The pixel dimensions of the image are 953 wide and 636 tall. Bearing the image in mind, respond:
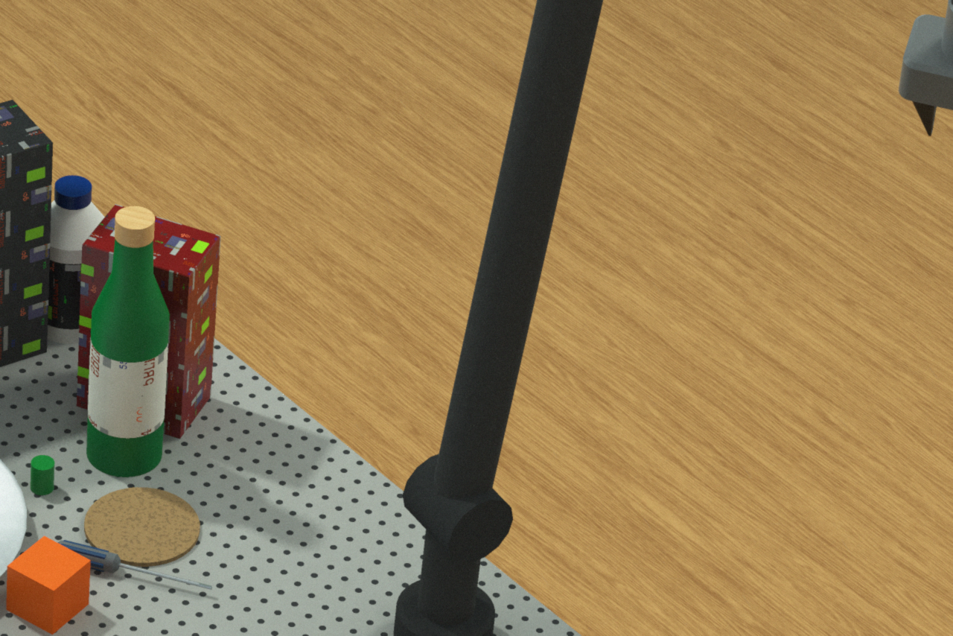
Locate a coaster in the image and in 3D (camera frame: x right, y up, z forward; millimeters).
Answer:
(142, 526), at (-258, -161, 2948)

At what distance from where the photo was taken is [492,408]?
2727mm

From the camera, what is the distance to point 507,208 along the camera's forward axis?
2.636m

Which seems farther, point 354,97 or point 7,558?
point 354,97

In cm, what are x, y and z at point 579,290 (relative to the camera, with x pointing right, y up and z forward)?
(12.8, 3.5, 471.6)

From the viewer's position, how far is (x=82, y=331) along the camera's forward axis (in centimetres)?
301.4

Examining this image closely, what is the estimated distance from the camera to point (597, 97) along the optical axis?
16.597 feet

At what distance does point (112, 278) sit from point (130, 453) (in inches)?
6.14

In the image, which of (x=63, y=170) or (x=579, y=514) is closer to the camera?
(x=579, y=514)

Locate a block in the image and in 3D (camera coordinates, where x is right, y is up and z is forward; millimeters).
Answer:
[48,584], at (-317, -198, 2825)

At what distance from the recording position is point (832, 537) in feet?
14.382

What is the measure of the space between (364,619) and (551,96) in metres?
0.509

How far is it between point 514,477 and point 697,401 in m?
0.277

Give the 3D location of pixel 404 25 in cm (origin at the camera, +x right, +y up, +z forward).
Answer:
(-9.7, 39.5, 515.3)

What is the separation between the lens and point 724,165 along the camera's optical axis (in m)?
4.959

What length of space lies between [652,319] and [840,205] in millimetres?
372

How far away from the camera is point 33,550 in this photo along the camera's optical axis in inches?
112.34

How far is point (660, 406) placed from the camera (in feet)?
14.918

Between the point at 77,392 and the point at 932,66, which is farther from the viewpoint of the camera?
the point at 77,392
